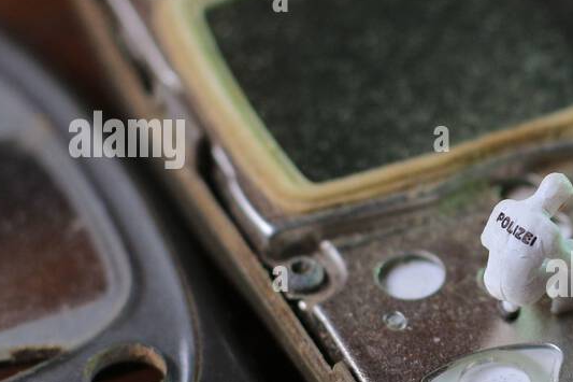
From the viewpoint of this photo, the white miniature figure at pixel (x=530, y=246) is 0.226 m away.
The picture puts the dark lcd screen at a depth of 0.259 m.
